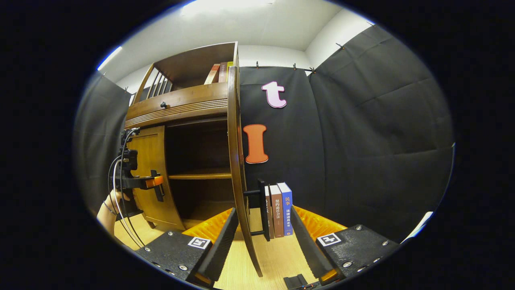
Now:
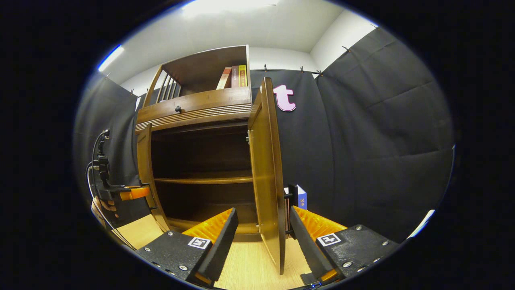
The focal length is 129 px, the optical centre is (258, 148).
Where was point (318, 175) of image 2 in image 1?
[309, 173]
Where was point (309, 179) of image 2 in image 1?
[300, 177]
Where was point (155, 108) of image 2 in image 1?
[143, 104]
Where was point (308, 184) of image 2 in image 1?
[299, 183]
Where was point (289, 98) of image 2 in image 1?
[280, 94]
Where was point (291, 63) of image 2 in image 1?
[285, 60]
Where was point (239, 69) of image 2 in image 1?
[227, 65]
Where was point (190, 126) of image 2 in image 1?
[174, 121]
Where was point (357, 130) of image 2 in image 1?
[349, 127]
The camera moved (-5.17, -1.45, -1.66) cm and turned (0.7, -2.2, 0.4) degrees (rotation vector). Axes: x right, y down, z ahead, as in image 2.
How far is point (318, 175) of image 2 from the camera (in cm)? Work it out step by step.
Match in image 1: (309, 173)
Lens distortion: too large to triangulate
Depth by eye ~ 96.3 cm
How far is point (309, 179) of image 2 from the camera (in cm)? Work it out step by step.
Match in image 1: (300, 177)
Lens distortion: too large to triangulate
Depth by eye ~ 96.4 cm
